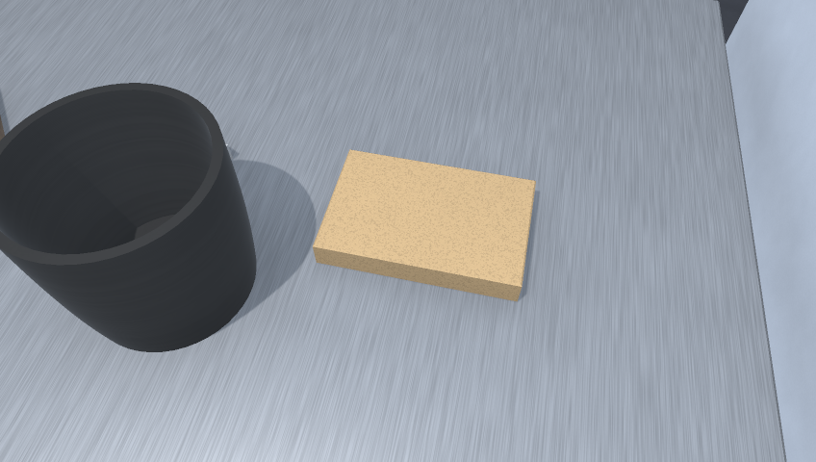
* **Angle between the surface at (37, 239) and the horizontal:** 88°
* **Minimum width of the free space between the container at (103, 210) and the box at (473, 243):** 2.8 centimetres
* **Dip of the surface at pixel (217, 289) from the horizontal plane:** 86°
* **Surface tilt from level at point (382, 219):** 0°
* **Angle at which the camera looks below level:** 55°
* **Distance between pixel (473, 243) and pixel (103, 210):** 18.1 centimetres
